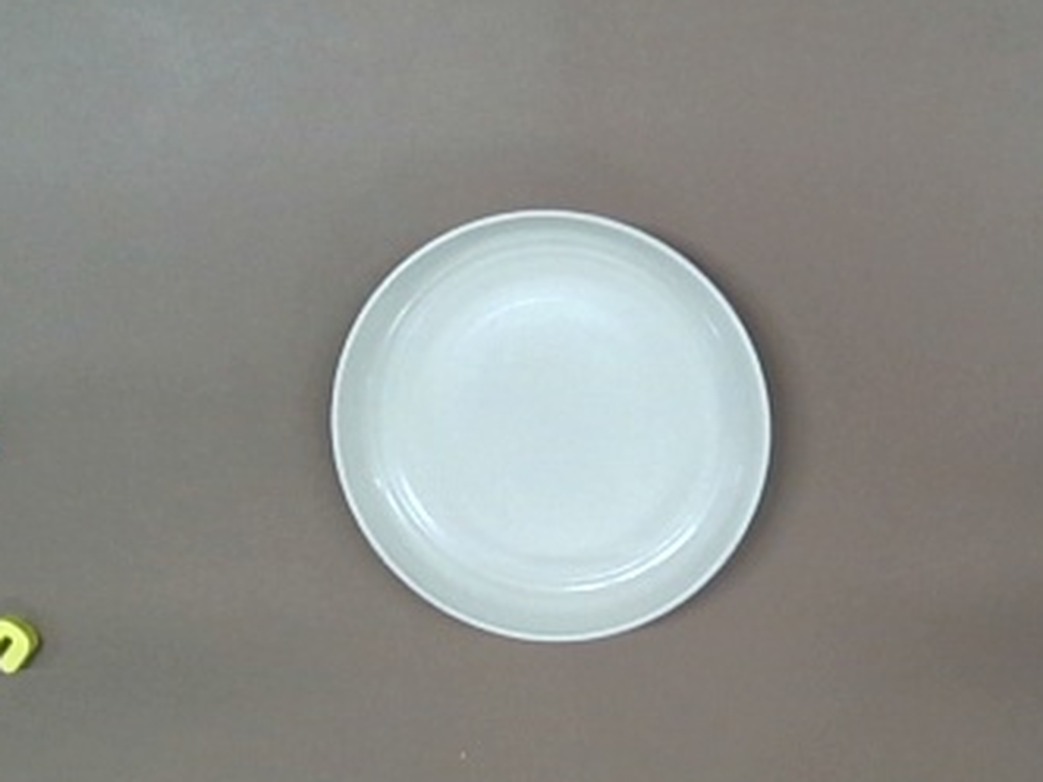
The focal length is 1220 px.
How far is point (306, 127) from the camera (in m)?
0.551
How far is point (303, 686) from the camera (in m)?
0.604
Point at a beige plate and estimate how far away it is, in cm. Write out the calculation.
Pixel: (551, 428)
Edge pixels: (331, 427), (771, 427)
Span in pixels = 771 - 331 = 440 px
True span ~ 20.1 cm
Distance from the camera = focal length * true span / span in pixels = 1220 * 20.1 / 440 = 55.7 cm
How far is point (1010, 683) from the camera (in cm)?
58.6
